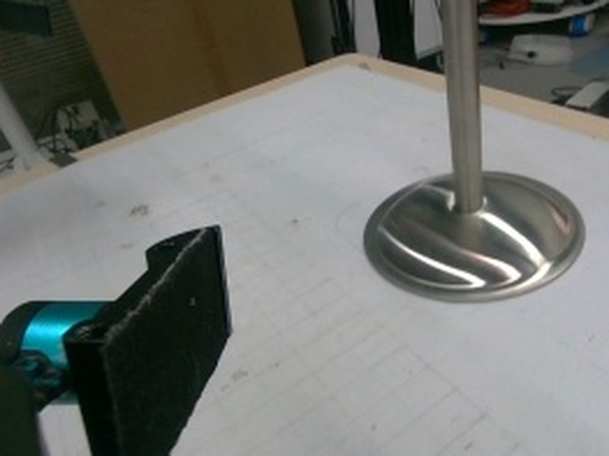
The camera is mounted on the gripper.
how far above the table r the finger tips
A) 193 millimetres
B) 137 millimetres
B
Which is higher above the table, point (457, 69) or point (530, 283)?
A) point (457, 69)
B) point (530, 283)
A
